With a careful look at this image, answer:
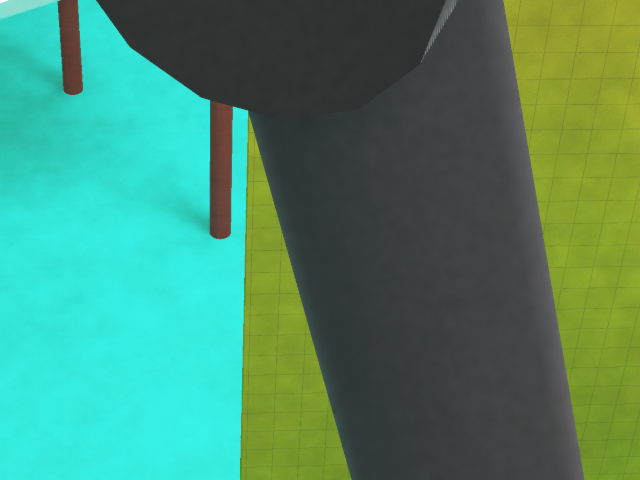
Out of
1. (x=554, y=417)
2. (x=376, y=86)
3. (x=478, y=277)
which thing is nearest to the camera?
(x=376, y=86)

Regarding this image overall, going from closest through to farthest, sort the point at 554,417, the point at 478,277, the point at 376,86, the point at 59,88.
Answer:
the point at 376,86 → the point at 478,277 → the point at 554,417 → the point at 59,88

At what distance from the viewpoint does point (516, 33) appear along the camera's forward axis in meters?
1.02

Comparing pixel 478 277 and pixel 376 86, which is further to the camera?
pixel 478 277

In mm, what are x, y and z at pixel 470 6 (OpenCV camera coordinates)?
(40, -63, 431)

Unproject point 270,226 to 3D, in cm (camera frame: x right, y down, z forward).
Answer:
(-3.4, -0.9, 110.6)

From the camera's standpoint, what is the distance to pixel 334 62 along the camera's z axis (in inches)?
15.95

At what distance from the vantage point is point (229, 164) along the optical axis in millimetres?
2006

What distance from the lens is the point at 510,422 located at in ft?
1.65

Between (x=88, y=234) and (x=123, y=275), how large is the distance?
93 millimetres

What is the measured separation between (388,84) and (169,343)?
5.071ft

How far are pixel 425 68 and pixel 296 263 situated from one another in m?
0.09

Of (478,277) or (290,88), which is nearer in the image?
(290,88)

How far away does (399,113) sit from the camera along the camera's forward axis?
1.429ft

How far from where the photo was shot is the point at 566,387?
1.729 ft

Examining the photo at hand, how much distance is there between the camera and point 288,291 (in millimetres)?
1147

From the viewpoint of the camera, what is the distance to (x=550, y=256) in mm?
1145

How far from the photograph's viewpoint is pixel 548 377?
20.09 inches

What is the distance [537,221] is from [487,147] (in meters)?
0.04

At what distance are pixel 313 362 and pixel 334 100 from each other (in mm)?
793

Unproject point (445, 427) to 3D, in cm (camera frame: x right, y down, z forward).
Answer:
(3.9, 5.8, 49.8)

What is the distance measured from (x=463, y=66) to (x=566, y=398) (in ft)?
0.46

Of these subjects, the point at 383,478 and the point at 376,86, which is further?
the point at 383,478
